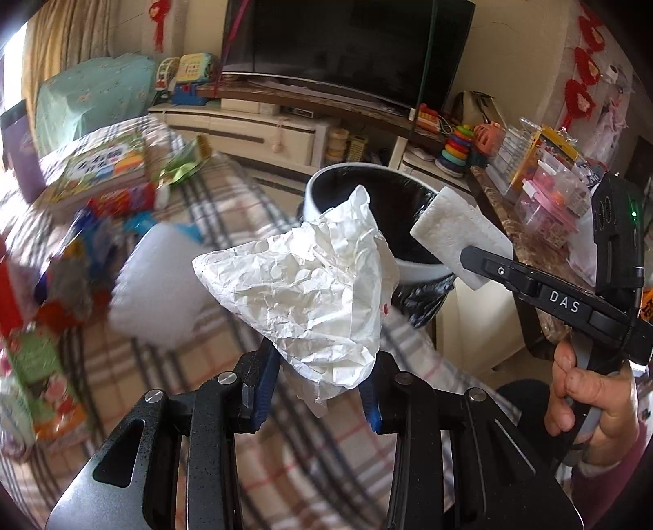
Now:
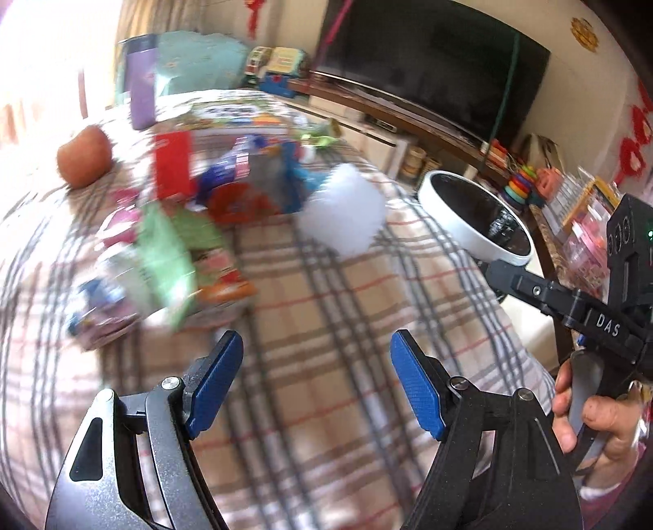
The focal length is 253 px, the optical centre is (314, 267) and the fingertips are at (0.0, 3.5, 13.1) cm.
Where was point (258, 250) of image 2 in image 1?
[99, 354]
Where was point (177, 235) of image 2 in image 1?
[18, 371]
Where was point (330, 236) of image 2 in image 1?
[144, 327]
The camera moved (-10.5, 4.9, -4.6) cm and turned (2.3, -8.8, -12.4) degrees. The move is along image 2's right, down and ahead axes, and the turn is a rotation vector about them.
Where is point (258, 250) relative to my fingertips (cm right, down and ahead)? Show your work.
Same point in image 1: (99, 354)
Lens distortion: too large to triangulate
Depth by eye ~ 19.6 cm
Right of the camera = (x - centre x) * depth / focal length = (258 - 314) * 19.6 / 253 = -4.3 cm
Down from the camera = (y - centre y) * depth / focal length = (250 - 267) * 19.6 / 253 = -1.3 cm
Offset = (right, down, depth) - fingertips = (-4.3, -1.3, 19.6) - (0.0, 3.5, 13.1) = (-4.3, -4.8, 6.5) cm
Would the fingertips close on that exact spot? no
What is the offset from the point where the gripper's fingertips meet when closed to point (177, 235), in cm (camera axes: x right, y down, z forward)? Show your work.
Same point in image 1: (18, 371)
Lens distortion: too large to triangulate
Depth by eye ~ 13.3 cm
Right of the camera ~ -8.1 cm
Down from the camera ~ -2.0 cm
Offset = (right, down, depth) - fingertips = (-8.1, -2.0, 13.3) - (0.0, 3.5, 13.1) = (-8.1, -5.5, 0.2) cm
Would the fingertips close on that exact spot? no
